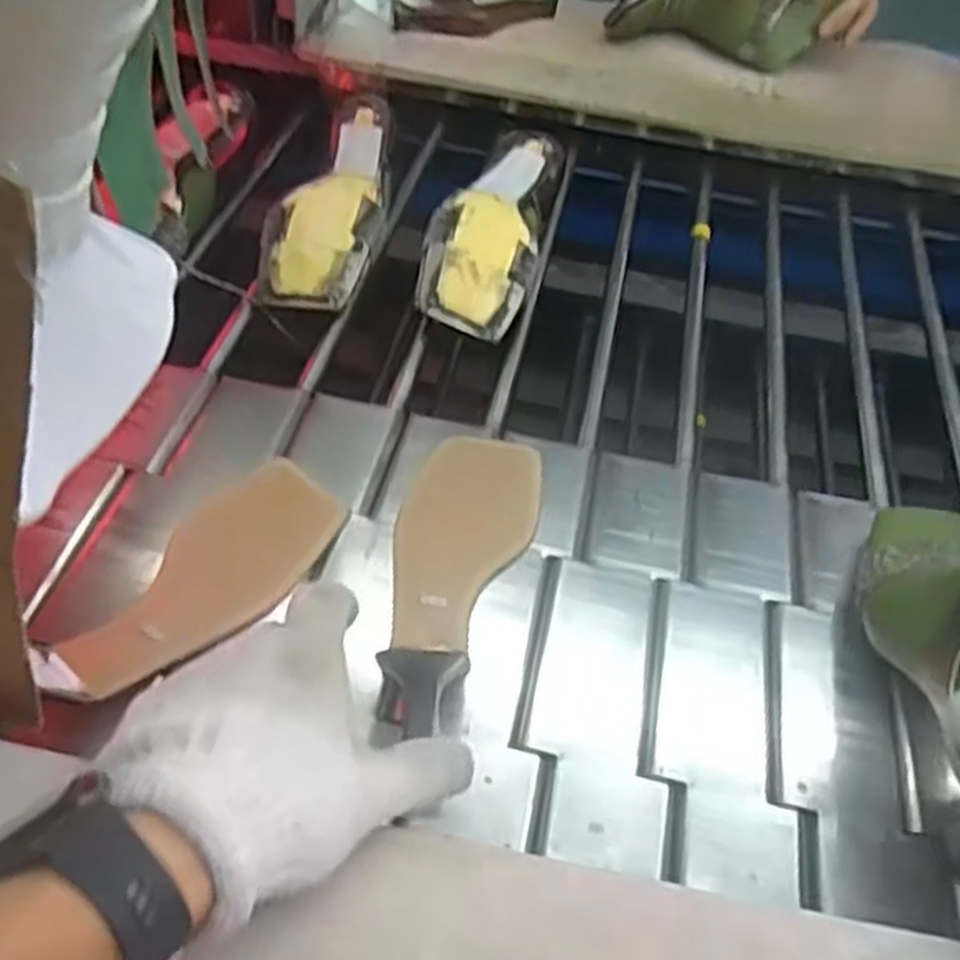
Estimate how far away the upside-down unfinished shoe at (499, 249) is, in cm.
74.4
